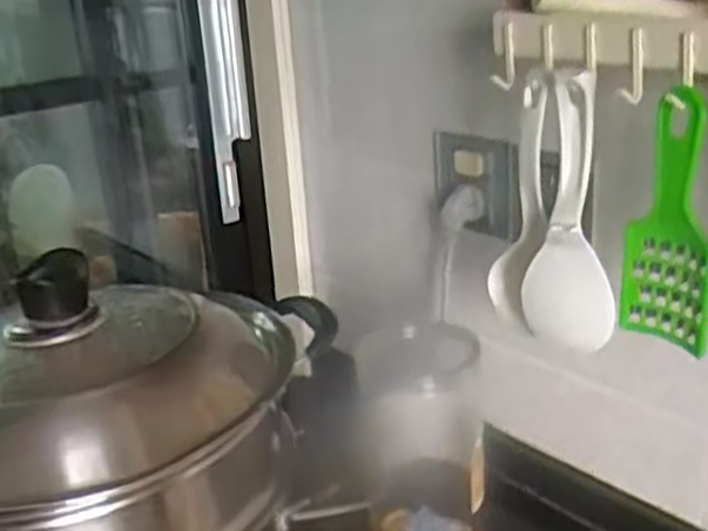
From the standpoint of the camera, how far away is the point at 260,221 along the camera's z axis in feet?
3.42

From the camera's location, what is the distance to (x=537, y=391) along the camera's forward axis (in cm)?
79.0

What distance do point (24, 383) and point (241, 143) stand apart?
1.931 ft

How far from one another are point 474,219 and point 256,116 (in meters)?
0.38

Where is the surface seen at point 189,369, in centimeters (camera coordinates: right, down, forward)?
(-9.3, 5.9, 50.7)

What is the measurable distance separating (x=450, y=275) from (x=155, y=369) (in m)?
0.37

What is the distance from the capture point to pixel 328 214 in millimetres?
1018

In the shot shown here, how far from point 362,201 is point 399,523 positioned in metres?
0.37

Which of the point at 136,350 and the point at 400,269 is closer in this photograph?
the point at 136,350

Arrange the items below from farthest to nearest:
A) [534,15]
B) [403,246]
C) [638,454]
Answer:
[403,246] → [638,454] → [534,15]

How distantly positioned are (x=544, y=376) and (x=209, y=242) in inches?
17.79

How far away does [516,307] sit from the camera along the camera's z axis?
666 millimetres

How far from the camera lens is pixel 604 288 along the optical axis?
0.59 meters

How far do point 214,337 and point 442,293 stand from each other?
1.066 feet

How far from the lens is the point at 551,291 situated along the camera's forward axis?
0.62 meters

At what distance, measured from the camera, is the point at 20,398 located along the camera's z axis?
1.541ft

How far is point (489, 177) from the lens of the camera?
2.516ft

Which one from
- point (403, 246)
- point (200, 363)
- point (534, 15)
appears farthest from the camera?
point (403, 246)

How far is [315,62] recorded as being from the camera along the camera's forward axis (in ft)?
3.18

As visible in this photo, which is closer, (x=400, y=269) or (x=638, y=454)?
(x=638, y=454)

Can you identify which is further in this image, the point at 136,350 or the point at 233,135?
the point at 233,135

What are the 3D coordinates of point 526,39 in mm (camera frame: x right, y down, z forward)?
(118, -155, 610)

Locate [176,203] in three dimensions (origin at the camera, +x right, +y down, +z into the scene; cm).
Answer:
(-38.4, -13.3, 192.8)
